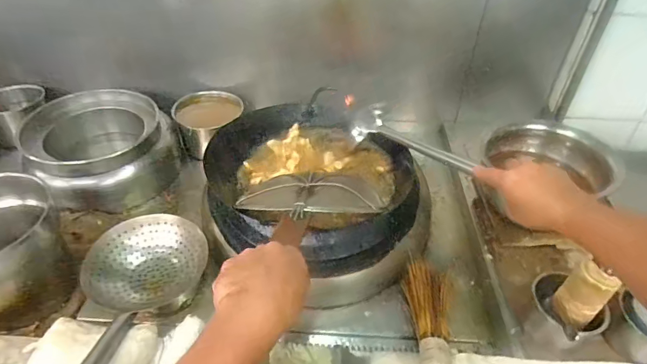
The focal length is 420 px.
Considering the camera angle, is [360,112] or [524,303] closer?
[524,303]

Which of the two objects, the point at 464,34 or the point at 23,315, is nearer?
the point at 23,315

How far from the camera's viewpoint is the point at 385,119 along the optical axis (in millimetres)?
1228

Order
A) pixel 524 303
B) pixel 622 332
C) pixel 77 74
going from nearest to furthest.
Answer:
pixel 622 332 < pixel 524 303 < pixel 77 74

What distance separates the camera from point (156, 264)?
886 millimetres

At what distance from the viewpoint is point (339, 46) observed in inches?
45.94

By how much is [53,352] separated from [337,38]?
3.094ft

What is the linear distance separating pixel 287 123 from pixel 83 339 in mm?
594

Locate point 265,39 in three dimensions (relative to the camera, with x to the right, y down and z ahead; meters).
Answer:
(-0.158, -0.390, 1.155)

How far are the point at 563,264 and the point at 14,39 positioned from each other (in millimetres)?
1547

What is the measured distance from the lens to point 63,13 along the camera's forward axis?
1.23 meters

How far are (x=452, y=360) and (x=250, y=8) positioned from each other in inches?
37.23

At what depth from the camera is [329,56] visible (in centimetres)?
118.1

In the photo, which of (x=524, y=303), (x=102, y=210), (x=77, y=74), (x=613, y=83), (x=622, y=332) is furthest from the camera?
(x=77, y=74)

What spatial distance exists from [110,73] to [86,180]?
0.44m

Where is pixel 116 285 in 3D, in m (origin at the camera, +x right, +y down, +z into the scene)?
(-0.411, 0.206, 0.849)

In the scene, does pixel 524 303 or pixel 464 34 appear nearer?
pixel 524 303

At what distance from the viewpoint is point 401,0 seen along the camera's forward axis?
42.71 inches

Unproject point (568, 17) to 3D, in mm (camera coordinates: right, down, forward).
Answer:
(628, -423, 1069)

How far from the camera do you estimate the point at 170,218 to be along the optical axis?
916 mm

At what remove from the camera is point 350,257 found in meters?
0.85

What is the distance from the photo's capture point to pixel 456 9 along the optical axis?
1063 mm

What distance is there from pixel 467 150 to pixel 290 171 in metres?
0.55
